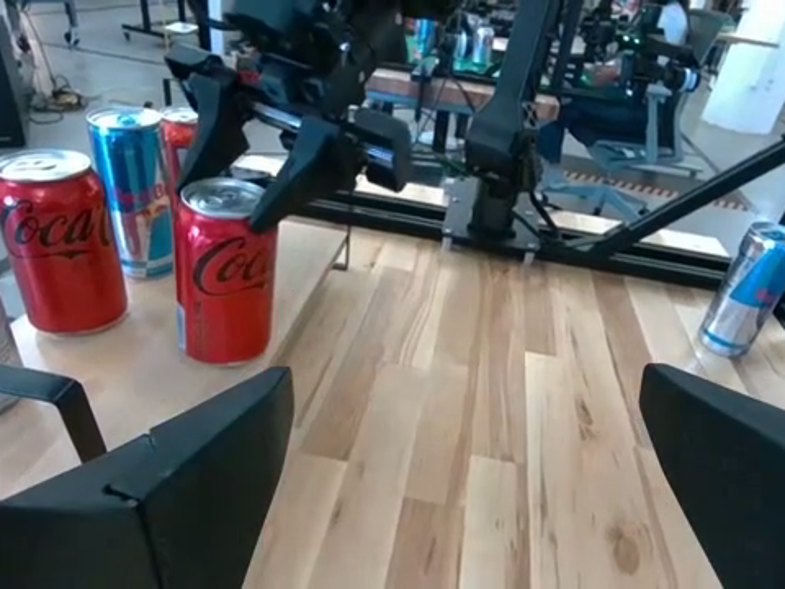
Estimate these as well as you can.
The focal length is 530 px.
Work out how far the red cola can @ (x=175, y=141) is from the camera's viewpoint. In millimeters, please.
456
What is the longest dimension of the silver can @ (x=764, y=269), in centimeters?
14.1
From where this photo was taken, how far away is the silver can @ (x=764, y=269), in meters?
0.500
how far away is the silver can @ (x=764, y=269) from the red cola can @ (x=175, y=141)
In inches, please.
21.7
